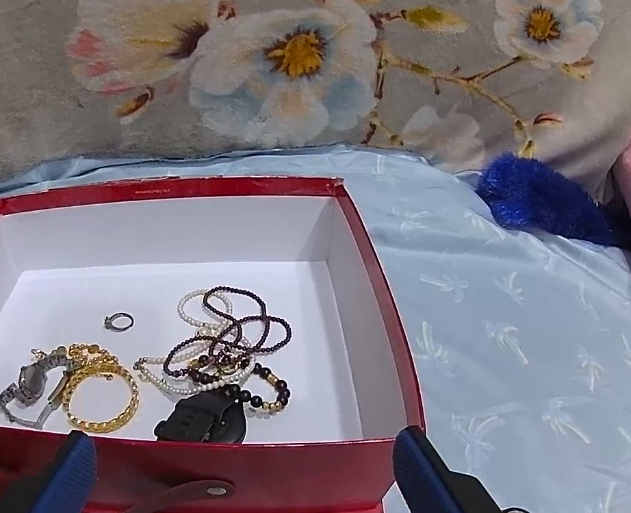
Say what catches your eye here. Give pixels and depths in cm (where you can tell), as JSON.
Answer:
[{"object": "gold bangle", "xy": [104, 402]}, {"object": "black watch", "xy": [207, 417], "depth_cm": 21.1}, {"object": "red box", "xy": [298, 477], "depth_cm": 18.0}, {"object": "silver watch", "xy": [32, 386], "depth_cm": 24.6}, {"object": "small ring", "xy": [120, 321]}]

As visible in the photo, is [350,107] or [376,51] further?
[350,107]

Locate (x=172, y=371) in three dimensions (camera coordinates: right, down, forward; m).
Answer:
(-0.100, 0.080, 0.278)

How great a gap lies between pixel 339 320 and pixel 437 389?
9.8cm

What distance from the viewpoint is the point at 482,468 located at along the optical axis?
253mm

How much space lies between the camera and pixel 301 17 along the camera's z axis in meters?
0.41

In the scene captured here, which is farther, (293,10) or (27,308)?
(293,10)

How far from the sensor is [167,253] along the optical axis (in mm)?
380

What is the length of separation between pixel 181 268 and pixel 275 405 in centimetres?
17.7

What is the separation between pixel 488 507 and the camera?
0.07 meters

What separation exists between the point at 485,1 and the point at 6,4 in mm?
527

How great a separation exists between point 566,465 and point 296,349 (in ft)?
0.78

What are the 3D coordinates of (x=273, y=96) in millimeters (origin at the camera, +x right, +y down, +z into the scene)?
(-44, -191, 481)

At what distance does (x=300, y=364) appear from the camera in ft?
1.01

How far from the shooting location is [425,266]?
42.9cm

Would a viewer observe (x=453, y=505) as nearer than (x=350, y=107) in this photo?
Yes

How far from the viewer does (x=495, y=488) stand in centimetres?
24.0

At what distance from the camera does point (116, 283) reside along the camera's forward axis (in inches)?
14.18
